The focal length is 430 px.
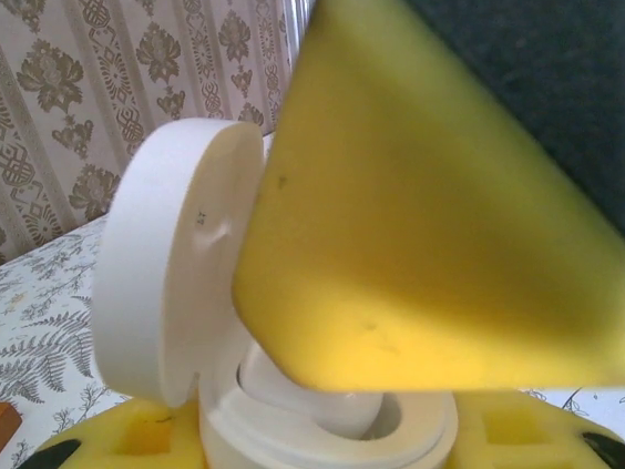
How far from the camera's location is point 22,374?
0.310 meters

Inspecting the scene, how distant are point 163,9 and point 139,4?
0.114 feet

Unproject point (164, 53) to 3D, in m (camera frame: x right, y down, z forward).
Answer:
(-0.193, -0.236, 0.562)

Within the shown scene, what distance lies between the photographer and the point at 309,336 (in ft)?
0.143

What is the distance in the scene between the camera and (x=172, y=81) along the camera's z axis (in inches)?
22.87

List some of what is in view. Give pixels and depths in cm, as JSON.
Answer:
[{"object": "lid", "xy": [168, 285], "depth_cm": 4.6}, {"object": "case", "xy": [407, 436], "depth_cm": 5.6}]

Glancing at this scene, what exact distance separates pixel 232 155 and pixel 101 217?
51.2 cm

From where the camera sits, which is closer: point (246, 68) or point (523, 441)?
point (523, 441)

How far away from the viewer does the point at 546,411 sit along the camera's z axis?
67 mm

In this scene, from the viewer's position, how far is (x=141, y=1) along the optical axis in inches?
20.48

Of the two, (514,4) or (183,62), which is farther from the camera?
(183,62)

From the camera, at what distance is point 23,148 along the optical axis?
17.80 inches

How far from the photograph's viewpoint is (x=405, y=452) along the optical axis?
0.053 metres

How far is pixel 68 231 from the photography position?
1.673 feet

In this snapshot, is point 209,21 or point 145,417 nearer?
point 145,417

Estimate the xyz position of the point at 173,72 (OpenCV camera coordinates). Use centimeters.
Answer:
(-18.7, -21.8, 57.9)

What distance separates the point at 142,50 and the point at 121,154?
0.434 feet

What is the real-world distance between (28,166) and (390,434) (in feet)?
1.699
